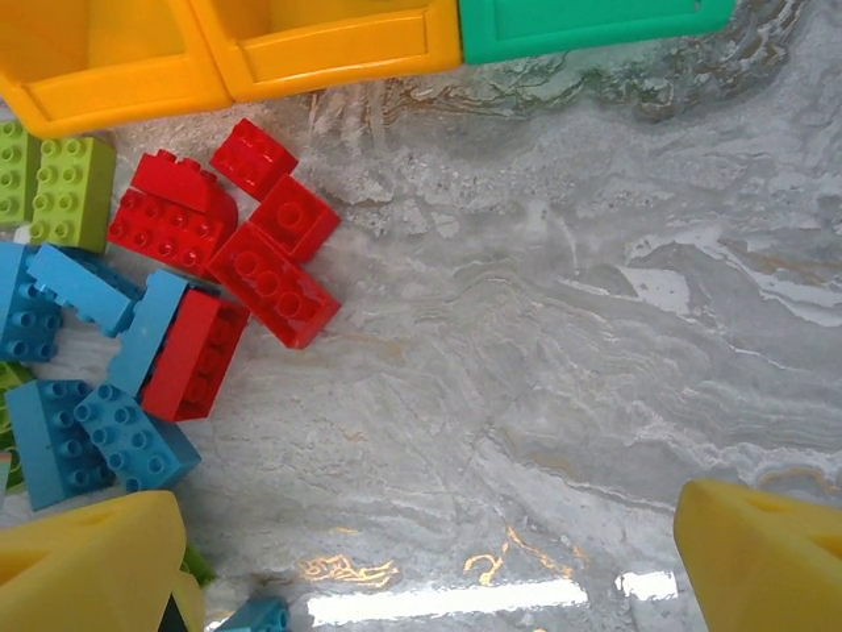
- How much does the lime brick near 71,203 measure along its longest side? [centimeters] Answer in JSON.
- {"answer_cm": 6.2}
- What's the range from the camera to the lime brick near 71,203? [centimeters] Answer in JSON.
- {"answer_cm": 28.1}
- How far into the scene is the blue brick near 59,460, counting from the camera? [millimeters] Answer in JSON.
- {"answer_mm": 258}
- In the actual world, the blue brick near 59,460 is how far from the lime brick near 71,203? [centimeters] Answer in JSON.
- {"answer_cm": 13.8}
